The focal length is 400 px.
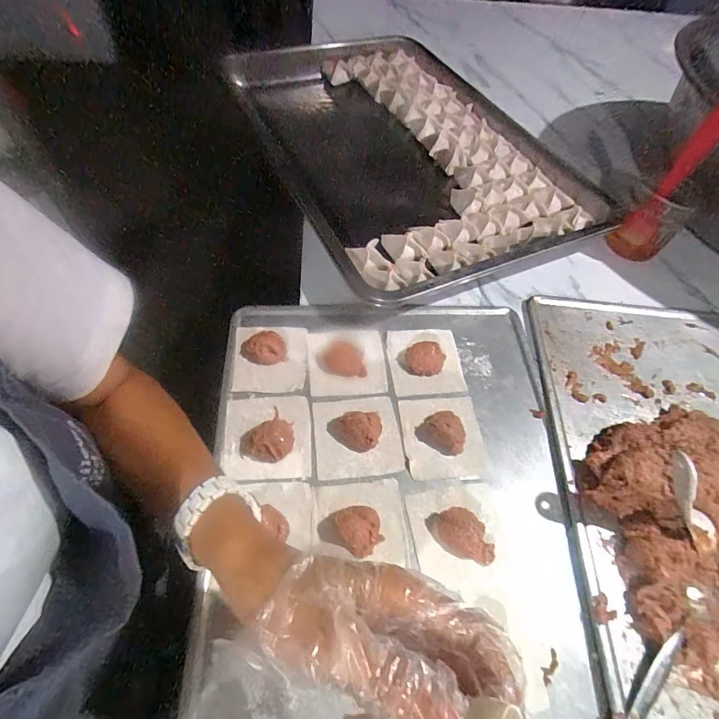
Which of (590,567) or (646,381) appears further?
(646,381)

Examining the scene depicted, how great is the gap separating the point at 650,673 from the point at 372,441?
10.29 inches

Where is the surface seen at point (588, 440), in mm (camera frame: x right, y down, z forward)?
(225, 80, 391)

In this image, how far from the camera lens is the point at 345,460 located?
1.209 ft

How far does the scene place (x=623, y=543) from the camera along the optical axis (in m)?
0.337

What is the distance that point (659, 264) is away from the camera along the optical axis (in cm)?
54.0

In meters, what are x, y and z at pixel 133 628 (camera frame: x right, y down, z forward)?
(-0.177, 0.211, 0.312)

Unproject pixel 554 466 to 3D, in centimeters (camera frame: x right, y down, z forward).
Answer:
(18.5, 10.1, 37.7)

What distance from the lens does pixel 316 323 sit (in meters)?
0.445

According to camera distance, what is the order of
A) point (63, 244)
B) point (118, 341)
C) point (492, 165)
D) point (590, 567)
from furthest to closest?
point (492, 165)
point (590, 567)
point (118, 341)
point (63, 244)

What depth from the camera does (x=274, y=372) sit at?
0.409 meters

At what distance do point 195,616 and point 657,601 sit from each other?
0.350 metres

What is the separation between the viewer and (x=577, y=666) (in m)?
0.298

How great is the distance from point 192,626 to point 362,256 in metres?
0.380

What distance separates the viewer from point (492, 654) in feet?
0.533

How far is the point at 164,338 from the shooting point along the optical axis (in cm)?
43.3

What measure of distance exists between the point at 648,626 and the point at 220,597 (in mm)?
327

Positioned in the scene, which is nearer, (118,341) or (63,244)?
(63,244)

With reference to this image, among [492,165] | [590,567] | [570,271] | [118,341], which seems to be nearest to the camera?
[118,341]

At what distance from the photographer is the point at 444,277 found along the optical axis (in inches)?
16.94

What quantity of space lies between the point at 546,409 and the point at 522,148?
40.8 cm

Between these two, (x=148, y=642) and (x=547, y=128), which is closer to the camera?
(x=148, y=642)

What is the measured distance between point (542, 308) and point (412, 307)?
0.156m
